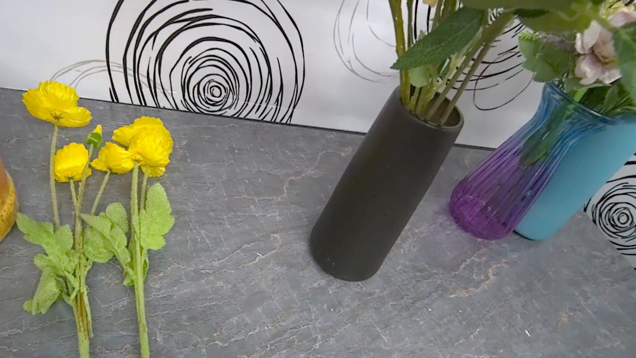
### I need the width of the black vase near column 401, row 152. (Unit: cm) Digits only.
8

